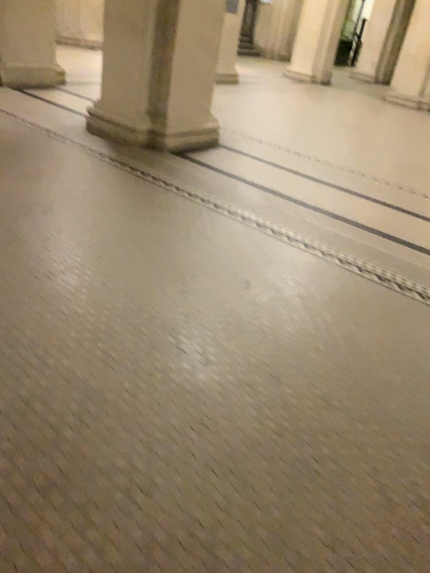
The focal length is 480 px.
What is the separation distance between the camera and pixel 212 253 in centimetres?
270

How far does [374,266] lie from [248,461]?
5.89 ft

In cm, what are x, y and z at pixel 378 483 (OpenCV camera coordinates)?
(51, 64, 149)

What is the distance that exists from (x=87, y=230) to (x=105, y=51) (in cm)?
234

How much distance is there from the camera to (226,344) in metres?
1.98

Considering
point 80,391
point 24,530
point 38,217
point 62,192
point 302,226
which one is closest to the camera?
point 24,530

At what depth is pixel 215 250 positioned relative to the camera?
2730 mm

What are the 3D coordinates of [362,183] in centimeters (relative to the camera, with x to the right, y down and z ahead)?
(137, -89, 440)

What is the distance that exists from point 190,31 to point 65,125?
1.43 m

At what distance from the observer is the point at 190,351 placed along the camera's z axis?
1902mm

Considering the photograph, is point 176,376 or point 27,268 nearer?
point 176,376

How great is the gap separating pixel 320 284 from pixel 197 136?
2.66 meters

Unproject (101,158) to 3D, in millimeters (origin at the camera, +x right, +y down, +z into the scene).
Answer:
(-925, -990, 3891)

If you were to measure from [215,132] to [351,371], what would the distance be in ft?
11.8

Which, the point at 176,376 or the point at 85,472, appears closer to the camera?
the point at 85,472

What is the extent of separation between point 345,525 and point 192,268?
1.46 meters

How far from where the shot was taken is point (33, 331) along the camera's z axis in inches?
73.0

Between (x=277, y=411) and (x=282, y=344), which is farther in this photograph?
(x=282, y=344)

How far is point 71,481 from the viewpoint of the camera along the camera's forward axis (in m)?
1.32

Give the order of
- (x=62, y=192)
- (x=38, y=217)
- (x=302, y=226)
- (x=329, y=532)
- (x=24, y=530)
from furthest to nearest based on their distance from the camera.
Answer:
(x=302, y=226)
(x=62, y=192)
(x=38, y=217)
(x=329, y=532)
(x=24, y=530)

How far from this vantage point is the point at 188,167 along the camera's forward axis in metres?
4.14

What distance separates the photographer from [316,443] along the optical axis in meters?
1.60

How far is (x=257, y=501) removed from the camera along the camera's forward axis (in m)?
1.37
